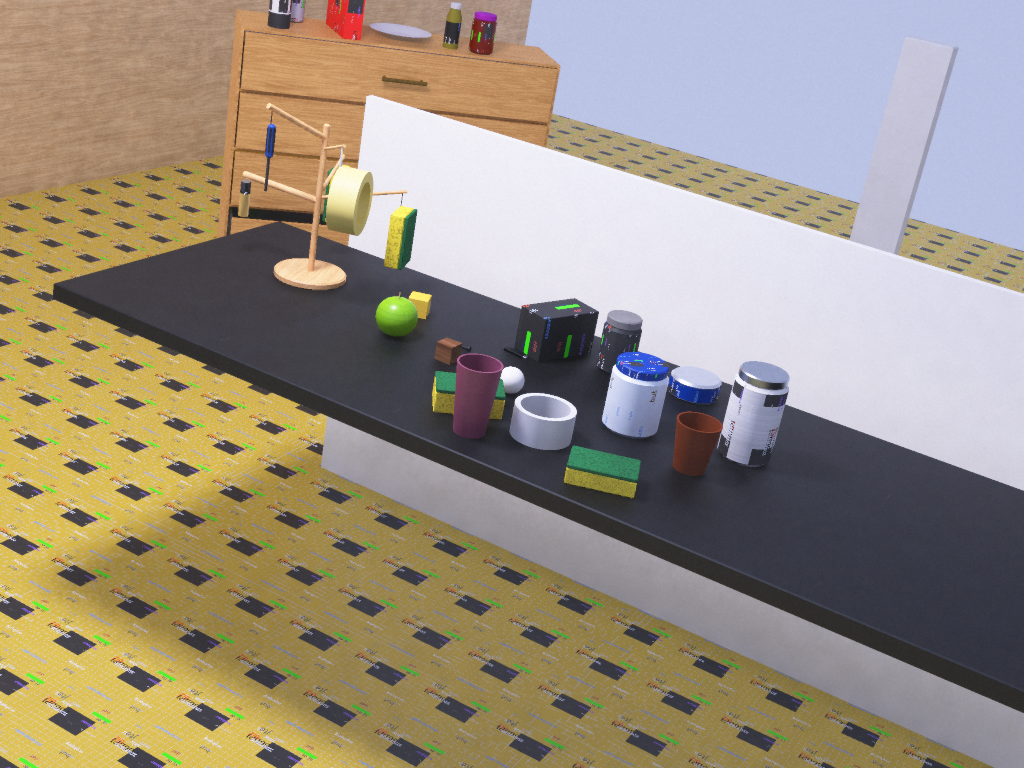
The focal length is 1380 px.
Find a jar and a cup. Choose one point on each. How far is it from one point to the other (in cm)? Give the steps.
Jar: at (636, 395), depth ≈ 207.8 cm
Cup: at (475, 393), depth ≈ 198.3 cm
Difference across the image ≈ 23.9 cm
Depth difference = 207.8 - 198.3 = 9.5 cm
Distance = √(difference across the image² + depth difference²) = √(23.9² + 9.5²) = 25.7 cm
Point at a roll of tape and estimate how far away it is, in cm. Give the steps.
Position in the image: (349, 200)
Opposite edges: (342, 232), (356, 169)
Apparent size = √((356 - 342)² + (232 - 169)²) = 65 px
Physical size ≈ 10.9 cm
Distance from the camera = focal length · physical size / apparent size = 1380 · 10.9 / 65 = 231.4 cm
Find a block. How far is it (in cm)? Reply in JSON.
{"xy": [421, 303], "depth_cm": 240.8}
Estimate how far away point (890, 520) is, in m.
2.003
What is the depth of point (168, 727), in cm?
234.2
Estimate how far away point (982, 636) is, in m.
1.747
